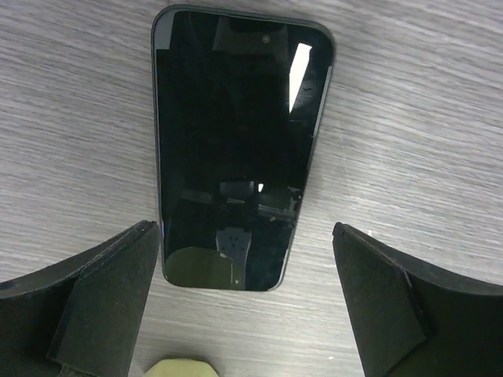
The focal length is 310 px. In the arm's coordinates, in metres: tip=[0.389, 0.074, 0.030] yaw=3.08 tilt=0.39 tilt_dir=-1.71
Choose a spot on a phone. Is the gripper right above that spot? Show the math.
Phone: at (241, 78)
Spot straight below the gripper: (244, 212)
Gap right in the image: about -0.001 m
Gap up in the image: about 0.067 m
Image right, in the arm's axes = (cos(yaw), sin(yaw)) = (cos(3.08), sin(3.08)) = (-0.998, 0.062)
Image up, in the arm's axes = (-sin(yaw), cos(yaw)) = (-0.062, -0.998)
Move = gap right * image right + gap up * image up = -0.001 * (-0.998, 0.062) + 0.067 * (-0.062, -0.998) = (-0.003, -0.067) m
New position = tip + move = (0.389, 0.074) + (-0.003, -0.067) = (0.386, 0.007) m
Distance to move = sqrt((-0.003)^2 + (-0.067)^2) = 0.067 m
Lined up (within 0.02 m)? 0.067 >= 0.02, so no
